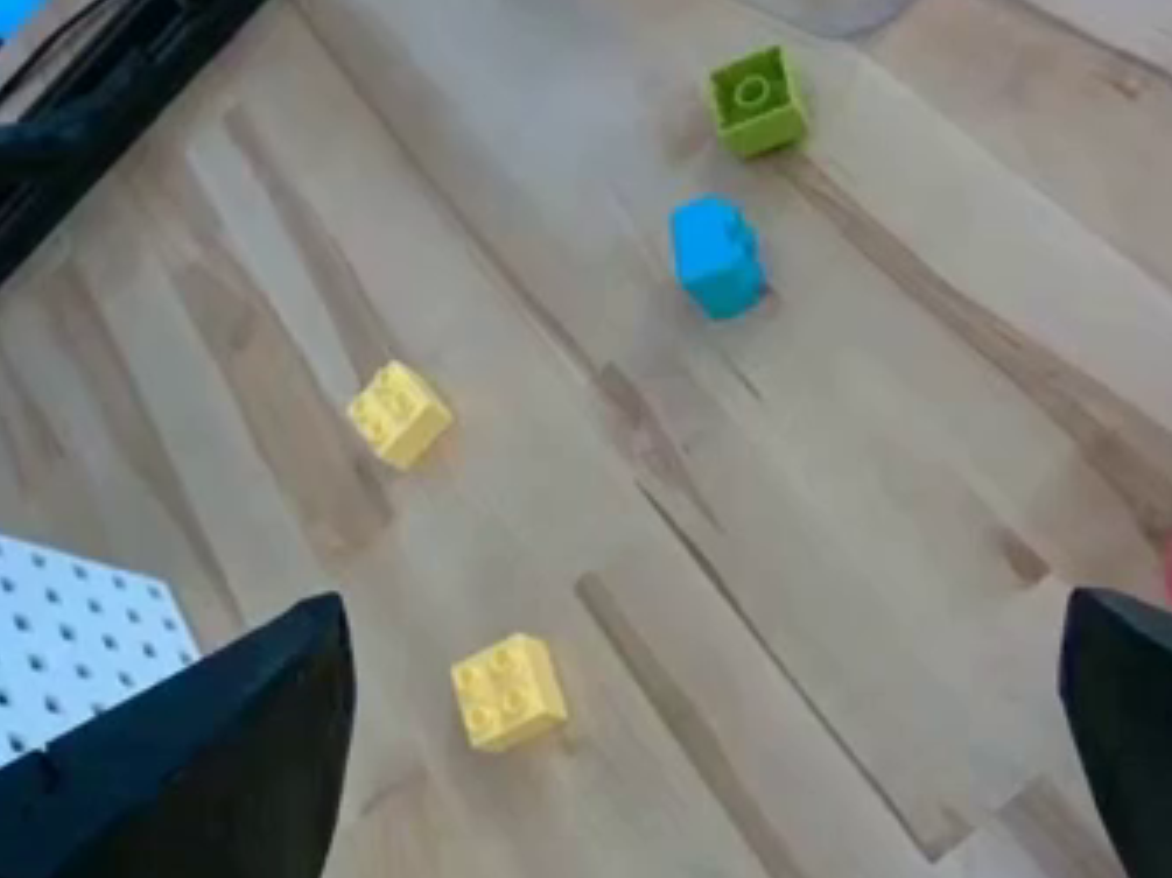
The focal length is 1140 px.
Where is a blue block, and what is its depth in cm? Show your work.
Pixel: (715, 243)
Edges: (704, 202), (730, 318)
Size in the image = √((730 − 704)² + (318 − 202)²) = 119 px
Physical size ≈ 4.3 cm
Distance from the camera = focal length × physical size / size in the image = 1140 × 4.3 / 119 = 41.2 cm
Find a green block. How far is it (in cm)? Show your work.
Pixel: (753, 89)
Edges: (742, 60), (772, 150)
Size in the image = √((772 − 742)² + (150 − 60)²) = 95 px
Physical size ≈ 3.7 cm
Distance from the camera = focal length × physical size / size in the image = 1140 × 3.7 / 95 = 44.4 cm
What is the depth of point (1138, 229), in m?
0.374
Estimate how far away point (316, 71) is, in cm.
59.5
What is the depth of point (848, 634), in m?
0.376
